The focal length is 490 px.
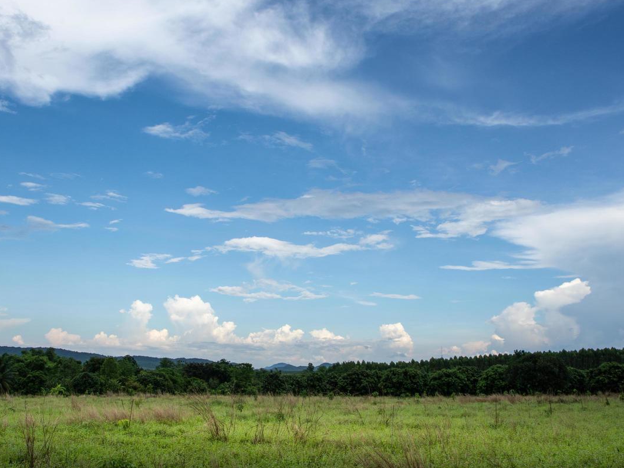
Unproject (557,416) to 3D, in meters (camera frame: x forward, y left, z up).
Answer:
(18.53, -8.74, -6.54)

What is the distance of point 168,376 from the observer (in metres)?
48.3

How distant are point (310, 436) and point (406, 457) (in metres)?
4.47

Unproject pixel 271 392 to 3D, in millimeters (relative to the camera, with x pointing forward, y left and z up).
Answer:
(31211, 2628, -9996)

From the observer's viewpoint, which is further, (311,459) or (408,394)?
(408,394)

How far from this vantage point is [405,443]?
1044 centimetres

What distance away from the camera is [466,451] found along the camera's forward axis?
1035cm

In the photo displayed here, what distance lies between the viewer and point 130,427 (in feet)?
43.7

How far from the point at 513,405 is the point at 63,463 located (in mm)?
21232

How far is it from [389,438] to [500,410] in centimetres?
1160

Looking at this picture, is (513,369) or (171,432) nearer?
(171,432)

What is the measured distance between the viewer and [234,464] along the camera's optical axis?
858 centimetres

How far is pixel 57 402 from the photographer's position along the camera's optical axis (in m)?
21.1

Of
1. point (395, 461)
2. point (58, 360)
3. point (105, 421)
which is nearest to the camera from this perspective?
point (395, 461)

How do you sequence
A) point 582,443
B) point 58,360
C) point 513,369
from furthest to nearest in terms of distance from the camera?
point 58,360 > point 513,369 > point 582,443

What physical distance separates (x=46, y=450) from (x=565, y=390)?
42.5 metres

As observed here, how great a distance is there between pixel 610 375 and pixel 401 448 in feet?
120

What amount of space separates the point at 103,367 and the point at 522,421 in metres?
47.6

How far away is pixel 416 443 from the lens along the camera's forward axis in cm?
1120

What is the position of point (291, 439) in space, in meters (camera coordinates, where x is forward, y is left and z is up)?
(11.52, 0.50, -4.75)

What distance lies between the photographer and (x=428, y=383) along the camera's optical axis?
43.2 metres

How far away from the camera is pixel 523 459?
32.0 feet

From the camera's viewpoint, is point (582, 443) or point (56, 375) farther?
point (56, 375)
